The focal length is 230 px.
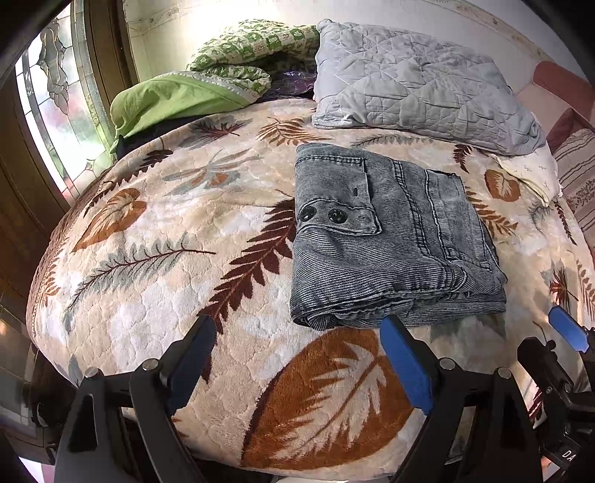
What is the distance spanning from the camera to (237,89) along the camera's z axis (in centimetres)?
41.9

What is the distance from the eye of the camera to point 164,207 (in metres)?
0.28

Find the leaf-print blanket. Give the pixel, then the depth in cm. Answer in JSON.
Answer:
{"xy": [186, 230], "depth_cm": 24.4}

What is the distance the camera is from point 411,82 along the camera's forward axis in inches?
13.19

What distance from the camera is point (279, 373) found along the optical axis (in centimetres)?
15.5

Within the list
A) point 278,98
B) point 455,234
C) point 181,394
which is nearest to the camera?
point 181,394

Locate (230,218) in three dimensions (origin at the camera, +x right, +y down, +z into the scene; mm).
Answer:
(-77, -43, 254)

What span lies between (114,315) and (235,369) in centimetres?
15.0

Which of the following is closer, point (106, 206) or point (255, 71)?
point (106, 206)

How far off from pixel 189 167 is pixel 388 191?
328 mm

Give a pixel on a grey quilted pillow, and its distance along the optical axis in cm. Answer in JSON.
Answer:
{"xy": [420, 82], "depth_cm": 32.9}

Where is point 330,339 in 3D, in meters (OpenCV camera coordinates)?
(0.027, 0.065, 0.170)

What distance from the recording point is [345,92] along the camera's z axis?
380mm

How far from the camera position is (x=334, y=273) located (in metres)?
0.14

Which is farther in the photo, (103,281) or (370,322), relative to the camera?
(103,281)

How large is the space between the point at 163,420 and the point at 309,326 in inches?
5.33

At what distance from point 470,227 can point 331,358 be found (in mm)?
196

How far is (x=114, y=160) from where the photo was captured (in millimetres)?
443

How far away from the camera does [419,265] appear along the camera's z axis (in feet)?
0.45

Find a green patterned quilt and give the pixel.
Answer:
(231, 63)

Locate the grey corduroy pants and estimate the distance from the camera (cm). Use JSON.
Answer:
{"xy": [387, 238], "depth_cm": 16.5}
